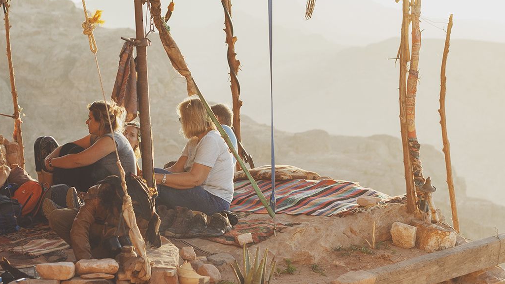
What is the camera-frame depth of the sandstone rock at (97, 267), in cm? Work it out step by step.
Edges: (75, 266), (119, 266)
True span across the line of sight: about 31.5 cm
Apparent span = 119 - 75 = 44 px
Focal length: about 830 px
Depth = focal length * true span / apparent span = 830 * 31.5 / 44 = 594.2 cm
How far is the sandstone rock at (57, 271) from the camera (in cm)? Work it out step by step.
Edges: (36, 270), (75, 270)
True span across the line of sight: about 27.8 cm
Apparent span = 75 - 36 = 39 px
Depth = focal length * true span / apparent span = 830 * 27.8 / 39 = 591.6 cm
